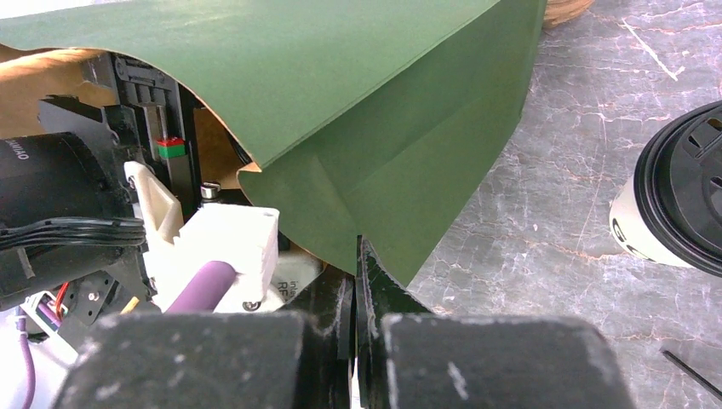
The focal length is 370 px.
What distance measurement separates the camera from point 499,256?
0.30 meters

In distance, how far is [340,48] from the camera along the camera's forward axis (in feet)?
0.44

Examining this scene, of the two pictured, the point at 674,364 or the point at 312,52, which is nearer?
the point at 312,52

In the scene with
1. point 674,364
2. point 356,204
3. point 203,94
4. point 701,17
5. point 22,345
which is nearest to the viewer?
point 203,94

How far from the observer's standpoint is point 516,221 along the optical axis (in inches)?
11.98

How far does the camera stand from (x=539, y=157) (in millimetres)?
308

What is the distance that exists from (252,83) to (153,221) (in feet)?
0.19

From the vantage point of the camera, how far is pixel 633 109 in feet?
0.96

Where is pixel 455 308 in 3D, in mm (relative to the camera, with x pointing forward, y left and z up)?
(306, -81, -85)

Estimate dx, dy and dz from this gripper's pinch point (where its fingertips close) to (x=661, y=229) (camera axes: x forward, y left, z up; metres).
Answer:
(0.029, -0.150, 0.005)

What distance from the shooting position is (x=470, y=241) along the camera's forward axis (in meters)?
0.31

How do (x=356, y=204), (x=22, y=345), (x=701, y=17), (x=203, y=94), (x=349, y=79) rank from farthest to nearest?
(x=22, y=345) → (x=701, y=17) → (x=356, y=204) → (x=349, y=79) → (x=203, y=94)

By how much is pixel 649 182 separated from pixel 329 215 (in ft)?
0.54

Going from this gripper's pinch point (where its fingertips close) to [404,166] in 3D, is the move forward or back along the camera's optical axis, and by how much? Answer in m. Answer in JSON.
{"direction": "forward", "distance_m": 0.029}

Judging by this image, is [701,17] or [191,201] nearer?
[191,201]

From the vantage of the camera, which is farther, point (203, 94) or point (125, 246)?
point (125, 246)

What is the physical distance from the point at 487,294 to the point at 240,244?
0.25 metres

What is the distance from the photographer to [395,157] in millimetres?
170

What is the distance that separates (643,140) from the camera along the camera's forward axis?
0.29 m

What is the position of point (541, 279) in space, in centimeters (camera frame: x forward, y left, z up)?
(28.9, -14.4, -5.9)

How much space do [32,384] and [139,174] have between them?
50.8 centimetres

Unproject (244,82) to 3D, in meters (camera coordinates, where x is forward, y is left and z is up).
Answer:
(0.109, 0.034, 0.037)

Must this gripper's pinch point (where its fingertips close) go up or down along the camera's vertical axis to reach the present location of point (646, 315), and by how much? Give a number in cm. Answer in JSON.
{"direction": "down", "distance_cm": 6.2}

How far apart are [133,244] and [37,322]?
0.48 m

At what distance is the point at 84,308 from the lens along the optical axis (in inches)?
16.85

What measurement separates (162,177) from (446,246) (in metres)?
0.24

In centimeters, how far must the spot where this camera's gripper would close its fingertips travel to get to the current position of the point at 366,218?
1.6
